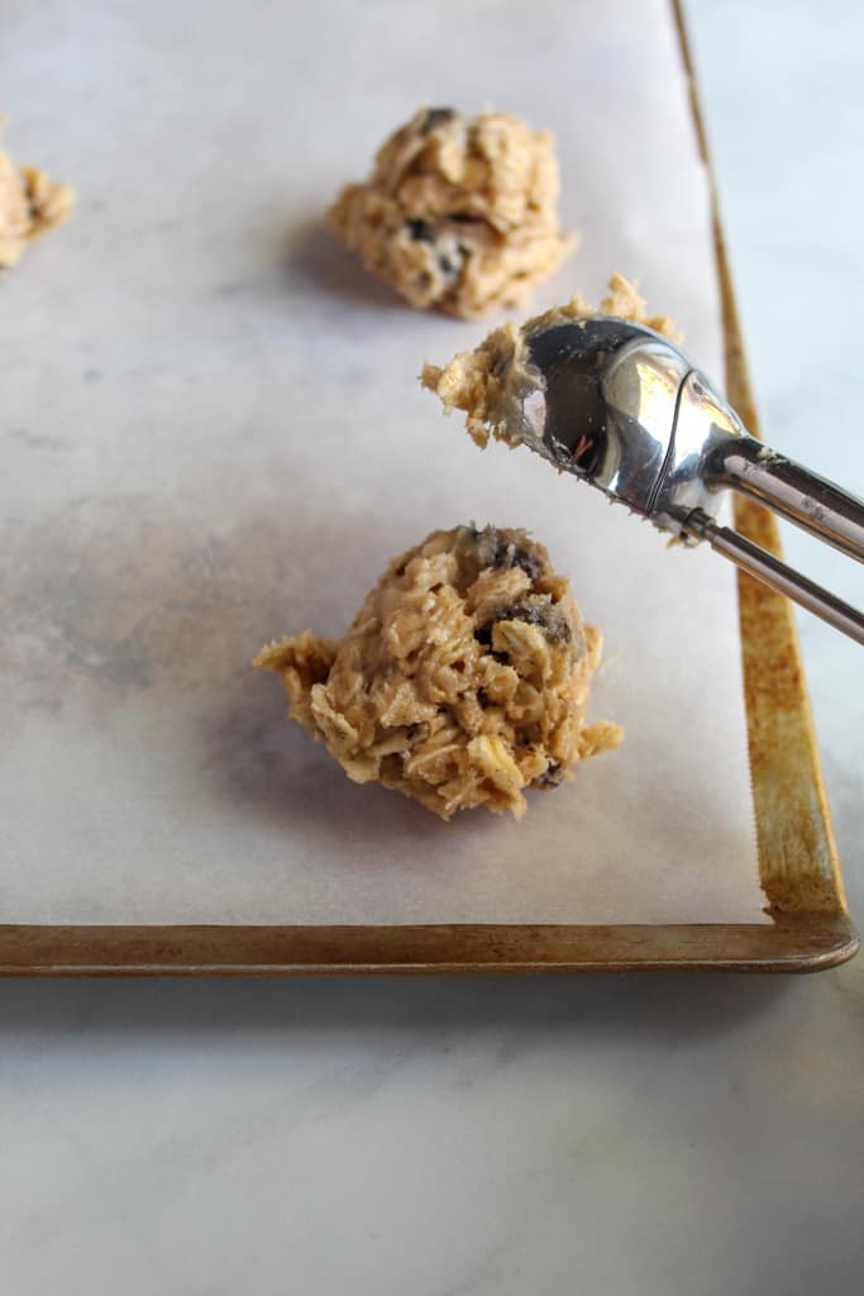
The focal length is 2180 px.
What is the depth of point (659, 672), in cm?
37.5
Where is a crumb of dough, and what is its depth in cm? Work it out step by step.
Location: (454, 677)
Edges: (289, 700), (597, 653)
Size in the image = sqrt((597 - 289)^2 + (700 - 653)^2) = 312 px
True size: about 4.9 cm
Distance = focal length * true size / size in the image = 2180 * 4.9 / 312 = 34.2 cm
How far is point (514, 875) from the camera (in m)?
0.343
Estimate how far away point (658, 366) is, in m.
0.343
